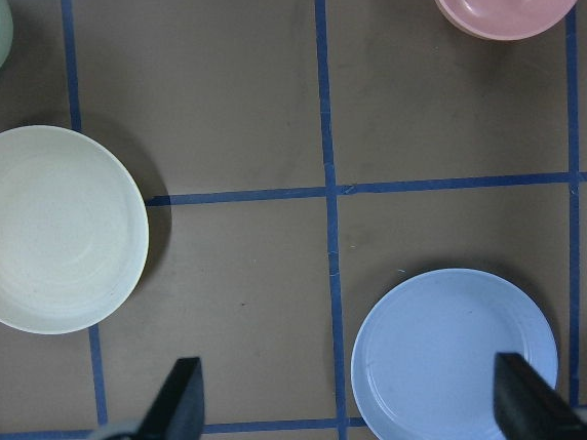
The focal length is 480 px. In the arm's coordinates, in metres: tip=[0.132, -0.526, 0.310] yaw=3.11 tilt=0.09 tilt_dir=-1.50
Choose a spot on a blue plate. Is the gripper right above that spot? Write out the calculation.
Blue plate: pixel (429, 340)
Where the gripper would land: (326, 246)
Gap right in the picture ≈ 0.100 m
Gap up in the picture ≈ -0.095 m
Picture right, in the arm's axes = (cos(yaw), sin(yaw)) = (cos(3.11), sin(3.11)) = (-1.000, 0.032)
Picture up, in the arm's axes = (-sin(yaw), cos(yaw)) = (-0.032, -1.000)
Move = gap right × picture right + gap up × picture up = 0.100 × (-1.000, 0.032) + (-0.095) × (-0.032, -1.000) = (-0.097, 0.098) m
Goal = tip + move = (0.132, -0.526) + (-0.097, 0.098) = (0.035, -0.428) m
Length of the move = √((-0.097)² + 0.098²) = 0.138 m
Lined up (within 0.02 m)? 0.138 ≥ 0.02, so no
